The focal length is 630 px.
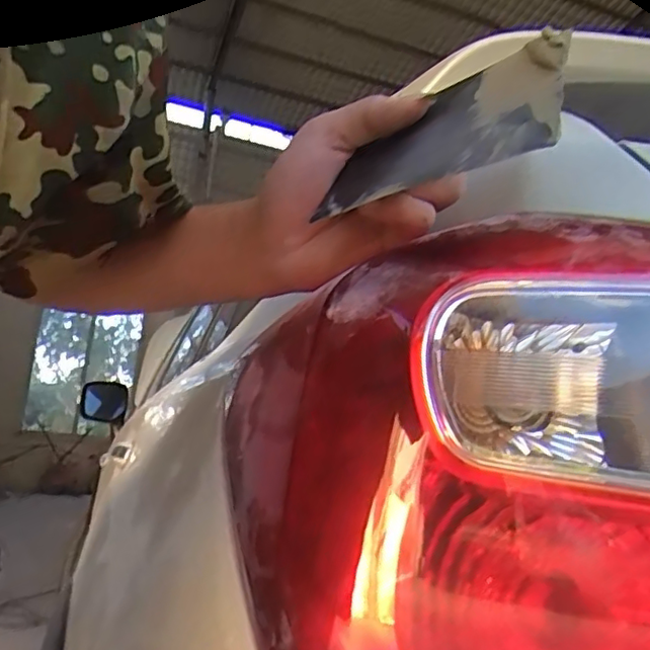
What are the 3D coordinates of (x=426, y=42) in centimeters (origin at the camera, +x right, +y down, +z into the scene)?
(21.5, -59.8, 132.9)

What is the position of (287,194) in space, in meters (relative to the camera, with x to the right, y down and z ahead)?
(-0.020, -0.070, 0.338)

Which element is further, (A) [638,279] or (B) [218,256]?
(B) [218,256]

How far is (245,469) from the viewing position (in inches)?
13.08

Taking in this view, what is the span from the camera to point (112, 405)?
8.216 feet

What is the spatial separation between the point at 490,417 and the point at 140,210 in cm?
21.5

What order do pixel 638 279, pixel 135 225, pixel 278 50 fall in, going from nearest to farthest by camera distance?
pixel 638 279
pixel 135 225
pixel 278 50

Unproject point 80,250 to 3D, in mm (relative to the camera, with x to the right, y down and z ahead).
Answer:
(-131, -40, 338)

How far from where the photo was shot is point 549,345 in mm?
294

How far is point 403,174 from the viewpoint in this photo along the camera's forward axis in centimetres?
28.9

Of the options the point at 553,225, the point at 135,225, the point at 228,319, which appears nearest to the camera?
the point at 553,225

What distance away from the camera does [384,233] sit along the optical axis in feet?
1.083

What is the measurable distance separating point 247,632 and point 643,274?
8.31 inches

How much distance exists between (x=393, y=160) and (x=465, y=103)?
0.042m

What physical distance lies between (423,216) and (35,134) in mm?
180

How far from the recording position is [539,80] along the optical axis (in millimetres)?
264

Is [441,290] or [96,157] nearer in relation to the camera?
[441,290]

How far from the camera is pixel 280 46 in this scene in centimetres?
204.4

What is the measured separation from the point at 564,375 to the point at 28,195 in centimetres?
26.3

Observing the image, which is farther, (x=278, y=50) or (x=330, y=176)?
(x=278, y=50)

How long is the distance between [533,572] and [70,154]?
0.914ft

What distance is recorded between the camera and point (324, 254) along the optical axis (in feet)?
1.123

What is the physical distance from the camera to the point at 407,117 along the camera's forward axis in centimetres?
31.1
